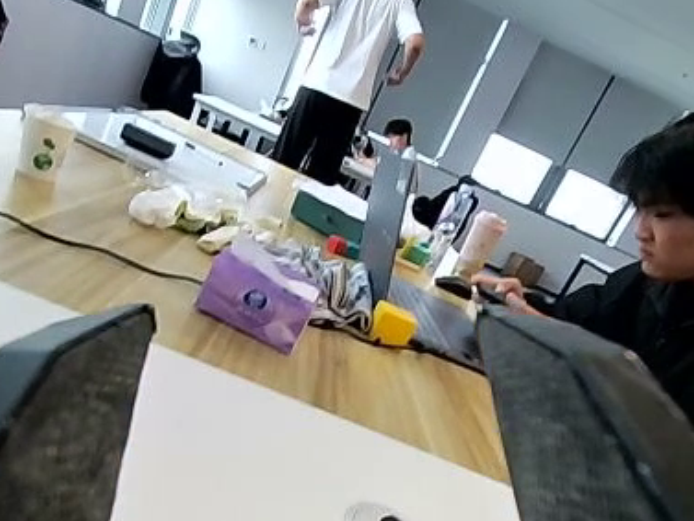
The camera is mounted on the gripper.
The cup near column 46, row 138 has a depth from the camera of 0.669m.
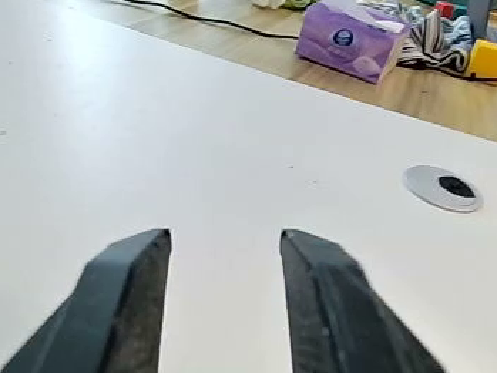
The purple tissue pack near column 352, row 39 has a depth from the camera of 0.503m.
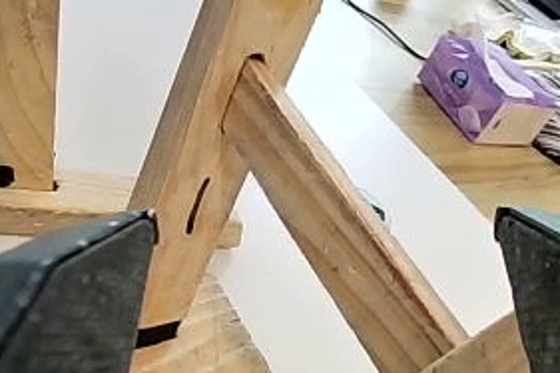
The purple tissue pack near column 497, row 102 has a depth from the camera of 0.606m.
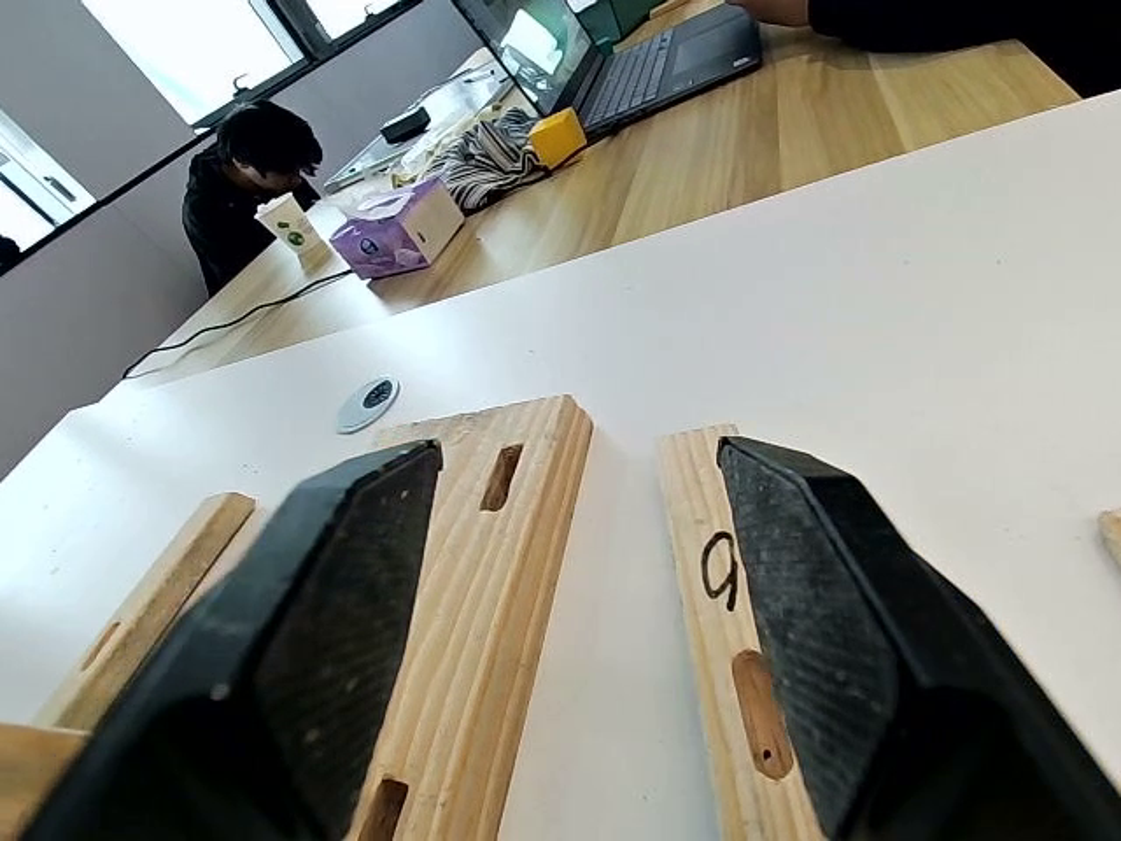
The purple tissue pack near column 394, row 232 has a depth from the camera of 0.571m.
